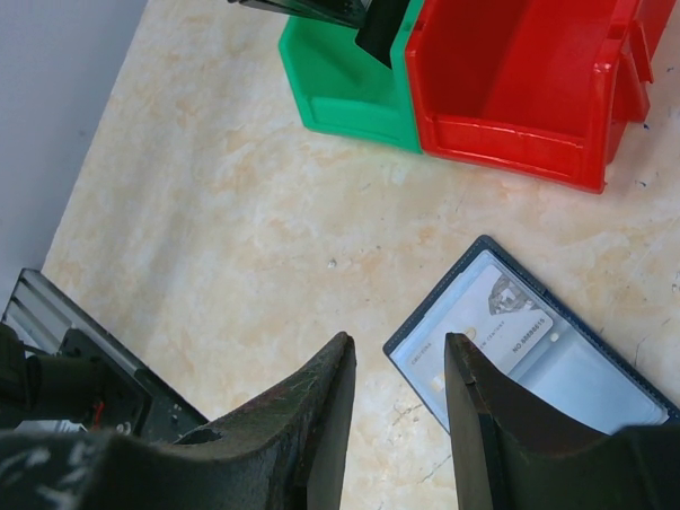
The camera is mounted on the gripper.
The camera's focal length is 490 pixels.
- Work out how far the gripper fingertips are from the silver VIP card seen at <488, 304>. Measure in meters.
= 0.150
